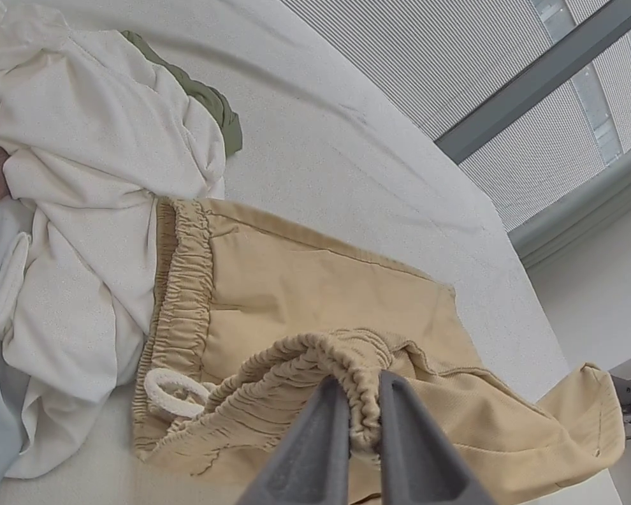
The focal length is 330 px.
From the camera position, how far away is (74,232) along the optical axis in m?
0.152

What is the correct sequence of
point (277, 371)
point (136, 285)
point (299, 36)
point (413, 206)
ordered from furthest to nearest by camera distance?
1. point (299, 36)
2. point (413, 206)
3. point (136, 285)
4. point (277, 371)

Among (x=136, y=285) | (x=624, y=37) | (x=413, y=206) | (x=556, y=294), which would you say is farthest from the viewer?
(x=556, y=294)

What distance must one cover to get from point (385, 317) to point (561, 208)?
1644 millimetres

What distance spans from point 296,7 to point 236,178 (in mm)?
982

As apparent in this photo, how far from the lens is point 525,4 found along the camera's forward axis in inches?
35.17

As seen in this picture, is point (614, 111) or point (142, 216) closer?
point (142, 216)

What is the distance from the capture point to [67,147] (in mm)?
161

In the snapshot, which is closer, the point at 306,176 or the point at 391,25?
the point at 306,176

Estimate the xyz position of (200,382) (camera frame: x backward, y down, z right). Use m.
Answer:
(-0.180, 0.073, -0.065)

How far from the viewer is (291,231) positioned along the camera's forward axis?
1.044ft

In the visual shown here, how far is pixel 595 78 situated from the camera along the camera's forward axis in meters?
1.026

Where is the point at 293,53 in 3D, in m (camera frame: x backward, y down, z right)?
(-0.617, -0.416, -0.056)

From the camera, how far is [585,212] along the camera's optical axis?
4.657 ft

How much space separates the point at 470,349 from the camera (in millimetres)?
475

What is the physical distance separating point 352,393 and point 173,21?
1.617ft

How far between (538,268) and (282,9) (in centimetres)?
197.1

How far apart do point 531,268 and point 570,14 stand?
1429 millimetres

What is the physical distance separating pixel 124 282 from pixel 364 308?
0.252m

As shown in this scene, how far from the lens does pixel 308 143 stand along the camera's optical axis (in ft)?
1.521

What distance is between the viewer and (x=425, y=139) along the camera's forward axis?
110.0 centimetres

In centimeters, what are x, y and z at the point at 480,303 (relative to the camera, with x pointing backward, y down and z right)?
(-61.3, 11.1, 32.7)
